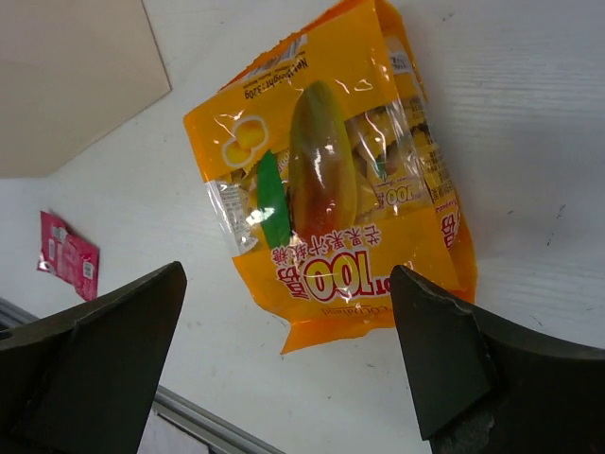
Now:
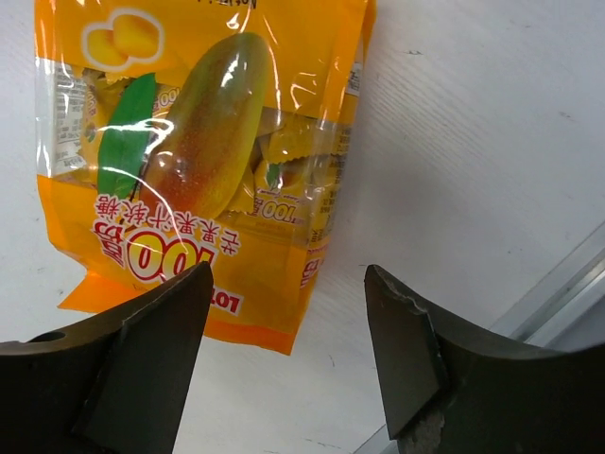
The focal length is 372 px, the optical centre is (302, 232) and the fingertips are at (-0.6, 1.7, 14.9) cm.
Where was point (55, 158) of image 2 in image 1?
[238, 243]
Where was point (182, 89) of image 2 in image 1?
[290, 147]
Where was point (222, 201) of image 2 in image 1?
[352, 208]
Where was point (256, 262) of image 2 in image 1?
[398, 239]
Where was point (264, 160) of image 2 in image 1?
[368, 162]
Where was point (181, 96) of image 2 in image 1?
[291, 152]
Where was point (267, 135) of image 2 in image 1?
[359, 143]
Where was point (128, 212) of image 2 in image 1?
[294, 253]
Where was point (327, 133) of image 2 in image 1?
[398, 111]
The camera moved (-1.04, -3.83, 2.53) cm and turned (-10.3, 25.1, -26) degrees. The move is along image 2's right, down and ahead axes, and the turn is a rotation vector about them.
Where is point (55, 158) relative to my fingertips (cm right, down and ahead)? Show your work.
Same point in image 1: (238, 243)
Lens distortion: small
With the camera's turn undone = (238, 243) rotated by (10.3, -25.1, 26) degrees = (65, 94)
Shift in y = 94 - 158 = -64 px
Pixels from centre = 94 - 232 = -138 px
Depth = (focal length · move down - pixels from centre · move ahead) / shift = (372 · (-3.83) - (-138) · 2.53) / (-64) = (-1424.76 - (-349.14)) / (-64) = -1075.62 / (-64) = 16.8 cm
Right of the camera ≈ -11.4 cm
Down from the camera ≈ -3.4 cm
Offset = (right, down, depth) - fingertips = (-11.4, -3.4, 16.8) - (-0.6, 1.7, 14.9) = (-10.8, -5.1, 1.9) cm
Would closing now pinch that exact spot? no
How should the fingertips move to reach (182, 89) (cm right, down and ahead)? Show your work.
Same point in image 1: (290, 147)
Lens distortion: small
With the camera's turn undone = (290, 147) rotated by (10.3, -25.1, 26) degrees = (177, 26)
Shift in y = 26 - 89 = -63 px
Pixels from centre = 26 - 232 = -206 px
Depth = (focal length · move down - pixels from centre · move ahead) / shift = (372 · (-3.83) - (-206) · 2.53) / (-63) = (-1424.76 - (-521.18)) / (-63) = -903.58 / (-63) = 14.3 cm
Right of the camera = (x - centre x) · depth / focal length = (182 - 302) · 14.3 / 372 = -4.6 cm
Down from the camera = (y - centre y) · depth / focal length = (89 - 232) · 14.3 / 372 = -5.5 cm
Offset = (right, down, depth) - fingertips = (-4.6, -5.5, 14.3) - (-0.6, 1.7, 14.9) = (-4.0, -7.2, -0.6) cm
Would closing now pinch that exact spot? no
